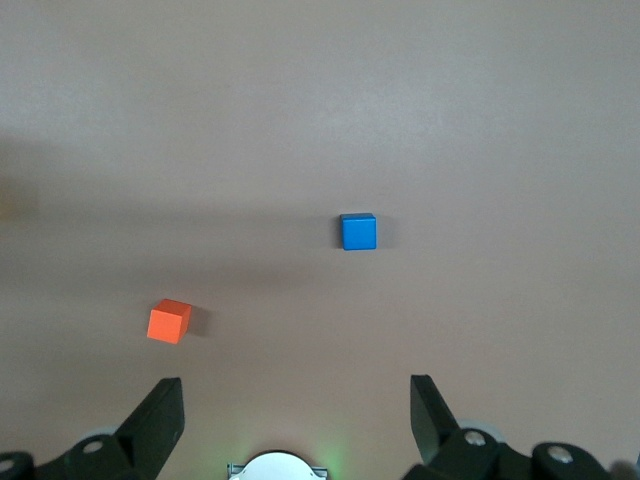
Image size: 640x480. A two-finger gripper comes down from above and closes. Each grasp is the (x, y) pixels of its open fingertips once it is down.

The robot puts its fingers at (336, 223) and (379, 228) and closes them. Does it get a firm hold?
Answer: Yes

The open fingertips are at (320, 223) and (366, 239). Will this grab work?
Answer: No

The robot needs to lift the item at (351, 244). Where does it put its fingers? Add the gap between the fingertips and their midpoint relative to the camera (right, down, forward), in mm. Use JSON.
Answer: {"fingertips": [[335, 231], [379, 229]], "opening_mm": 68, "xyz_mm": [55, -18, 607]}

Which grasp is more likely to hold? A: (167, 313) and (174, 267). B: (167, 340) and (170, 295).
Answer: B

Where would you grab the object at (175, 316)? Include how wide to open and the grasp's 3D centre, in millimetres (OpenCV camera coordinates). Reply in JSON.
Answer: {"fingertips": [[147, 324], [196, 325]], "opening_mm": 83, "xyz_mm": [-250, 139, 641]}

